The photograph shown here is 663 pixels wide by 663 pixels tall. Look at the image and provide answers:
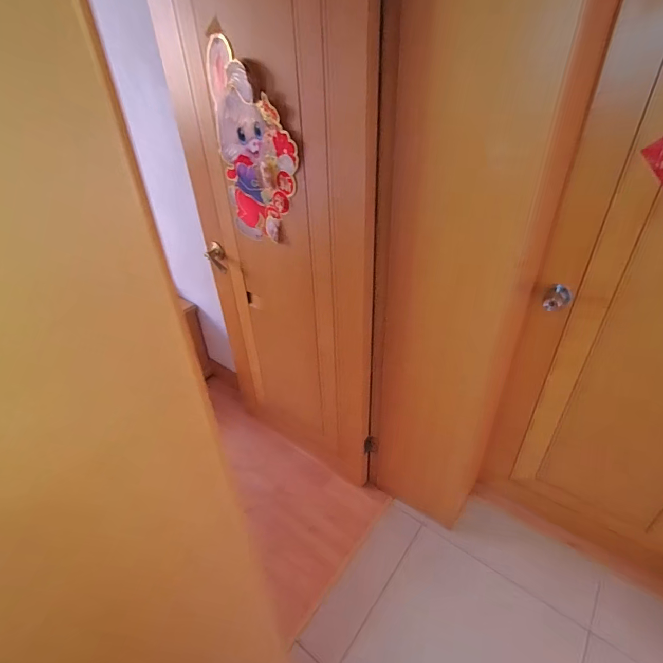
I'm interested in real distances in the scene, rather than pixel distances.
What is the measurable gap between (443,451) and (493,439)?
1.007ft

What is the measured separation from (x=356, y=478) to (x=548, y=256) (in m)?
1.18

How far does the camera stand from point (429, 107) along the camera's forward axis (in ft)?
2.88

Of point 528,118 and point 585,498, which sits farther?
point 585,498

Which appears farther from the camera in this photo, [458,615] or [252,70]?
[458,615]

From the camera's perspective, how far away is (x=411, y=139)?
92.8cm

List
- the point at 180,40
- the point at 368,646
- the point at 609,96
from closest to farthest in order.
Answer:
the point at 609,96
the point at 180,40
the point at 368,646

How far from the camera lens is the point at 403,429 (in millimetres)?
1462

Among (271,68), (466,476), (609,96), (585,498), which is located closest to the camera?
(609,96)

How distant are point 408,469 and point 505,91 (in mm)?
1295

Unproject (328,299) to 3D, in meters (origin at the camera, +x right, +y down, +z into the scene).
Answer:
(-0.011, -0.107, 1.297)

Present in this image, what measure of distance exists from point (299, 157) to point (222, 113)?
32.2 cm

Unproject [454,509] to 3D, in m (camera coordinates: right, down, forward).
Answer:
(0.470, 0.680, 1.491)

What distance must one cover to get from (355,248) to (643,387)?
95.5 cm

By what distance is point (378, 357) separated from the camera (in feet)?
4.42

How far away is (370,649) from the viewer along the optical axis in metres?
1.27

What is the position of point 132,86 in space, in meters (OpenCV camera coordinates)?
(-0.751, -0.926, 1.477)

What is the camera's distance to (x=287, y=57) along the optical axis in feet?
3.15

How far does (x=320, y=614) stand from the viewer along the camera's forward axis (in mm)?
1327

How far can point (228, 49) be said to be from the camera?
105.1cm

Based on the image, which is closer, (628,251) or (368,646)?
(628,251)

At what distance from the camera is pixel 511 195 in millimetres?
858

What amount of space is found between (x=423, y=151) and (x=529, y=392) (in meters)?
0.92
